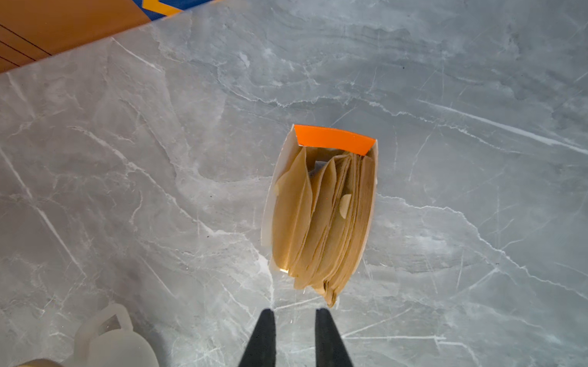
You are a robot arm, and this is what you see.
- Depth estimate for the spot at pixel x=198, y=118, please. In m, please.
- 0.328 m
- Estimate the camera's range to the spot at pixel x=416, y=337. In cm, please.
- 23.2 cm
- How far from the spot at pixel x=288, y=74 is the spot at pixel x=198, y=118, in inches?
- 4.9 in
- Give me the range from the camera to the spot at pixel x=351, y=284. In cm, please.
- 25.2 cm
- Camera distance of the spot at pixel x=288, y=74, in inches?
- 12.1 in
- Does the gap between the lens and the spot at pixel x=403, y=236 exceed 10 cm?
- yes
